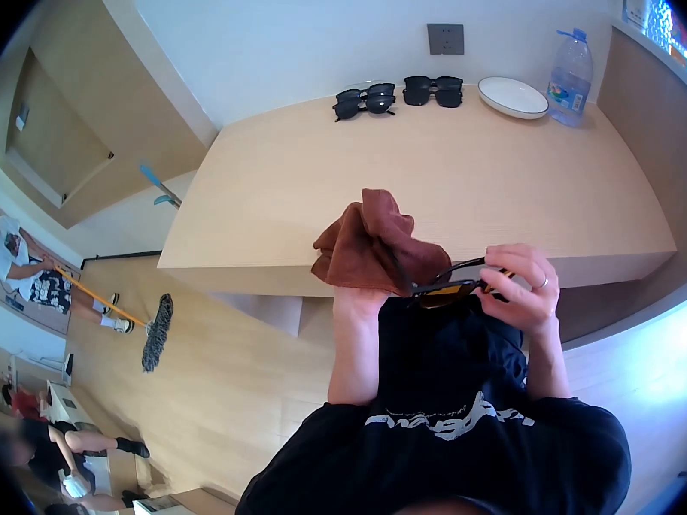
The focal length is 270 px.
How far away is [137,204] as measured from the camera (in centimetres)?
111.2

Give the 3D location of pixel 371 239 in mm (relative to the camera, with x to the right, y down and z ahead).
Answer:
(30, -20, 284)

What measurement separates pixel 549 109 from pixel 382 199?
0.53 meters

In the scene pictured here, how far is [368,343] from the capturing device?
308 mm

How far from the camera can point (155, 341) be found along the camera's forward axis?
4.147ft

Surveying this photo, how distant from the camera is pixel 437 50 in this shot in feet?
1.42

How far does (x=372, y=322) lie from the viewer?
0.981ft

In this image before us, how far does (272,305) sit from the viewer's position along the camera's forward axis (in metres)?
0.85

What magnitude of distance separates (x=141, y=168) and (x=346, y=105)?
67.5 cm

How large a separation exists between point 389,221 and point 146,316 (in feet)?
6.36

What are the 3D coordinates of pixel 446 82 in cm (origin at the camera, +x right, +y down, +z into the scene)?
(23.9, -41.1, 48.2)

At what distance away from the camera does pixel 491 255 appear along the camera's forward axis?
0.769 feet

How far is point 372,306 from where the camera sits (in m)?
0.29

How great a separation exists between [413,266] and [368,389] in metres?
0.20

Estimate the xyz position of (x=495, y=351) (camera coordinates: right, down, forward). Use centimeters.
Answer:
(28.3, 17.6, 41.2)

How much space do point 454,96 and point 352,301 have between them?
507 millimetres

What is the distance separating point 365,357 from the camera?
12.43 inches
